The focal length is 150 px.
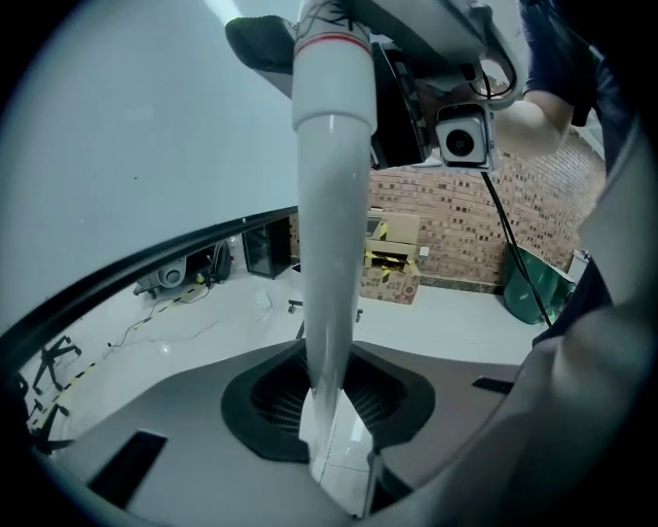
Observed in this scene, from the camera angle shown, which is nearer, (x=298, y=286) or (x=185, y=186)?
(x=185, y=186)

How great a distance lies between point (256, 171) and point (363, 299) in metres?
1.338

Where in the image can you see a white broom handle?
(332, 205)

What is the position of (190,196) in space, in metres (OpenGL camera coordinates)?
(-0.120, 0.055, -0.109)

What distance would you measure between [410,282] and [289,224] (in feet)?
4.609

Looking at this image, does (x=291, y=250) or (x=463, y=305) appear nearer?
(x=463, y=305)

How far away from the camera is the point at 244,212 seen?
0.189 metres

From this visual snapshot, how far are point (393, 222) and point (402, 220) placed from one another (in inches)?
2.93

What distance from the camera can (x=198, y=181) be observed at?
4.50 inches

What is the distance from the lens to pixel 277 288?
4.714 feet

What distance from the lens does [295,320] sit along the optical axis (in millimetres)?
1086

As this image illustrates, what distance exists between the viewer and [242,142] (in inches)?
6.24

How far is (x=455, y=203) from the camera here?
47.28 inches

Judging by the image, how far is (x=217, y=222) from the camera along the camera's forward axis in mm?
147

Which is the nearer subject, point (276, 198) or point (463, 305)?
point (276, 198)

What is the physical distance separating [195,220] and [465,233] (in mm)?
1942

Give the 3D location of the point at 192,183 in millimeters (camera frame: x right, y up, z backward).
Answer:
(-119, 66, -108)

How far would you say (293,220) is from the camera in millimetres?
1750
